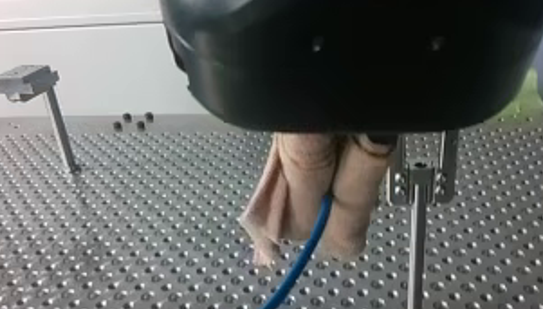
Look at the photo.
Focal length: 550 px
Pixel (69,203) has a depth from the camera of 52.2 cm.
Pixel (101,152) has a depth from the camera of 62.6 cm.
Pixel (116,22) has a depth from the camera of 115.1 cm.
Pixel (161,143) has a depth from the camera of 63.3 cm.
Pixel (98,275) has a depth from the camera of 41.3 cm.
